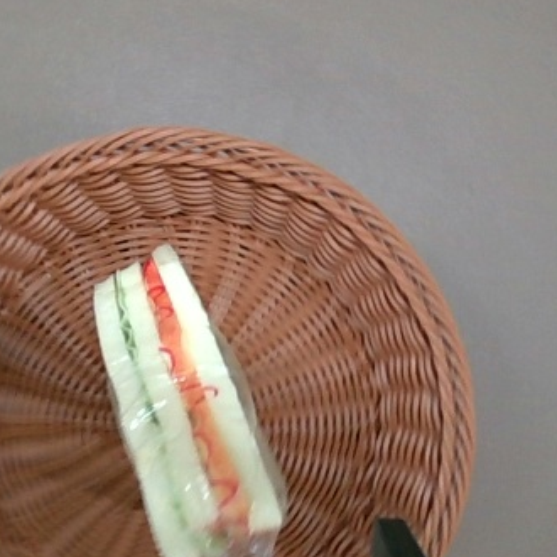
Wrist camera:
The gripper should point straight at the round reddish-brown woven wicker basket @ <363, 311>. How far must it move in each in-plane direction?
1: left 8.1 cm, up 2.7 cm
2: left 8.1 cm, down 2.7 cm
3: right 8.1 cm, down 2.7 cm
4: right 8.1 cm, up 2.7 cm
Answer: 4
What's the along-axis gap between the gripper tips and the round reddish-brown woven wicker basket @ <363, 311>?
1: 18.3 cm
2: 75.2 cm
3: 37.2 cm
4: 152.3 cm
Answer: 1
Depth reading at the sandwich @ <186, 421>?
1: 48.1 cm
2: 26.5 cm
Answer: 2
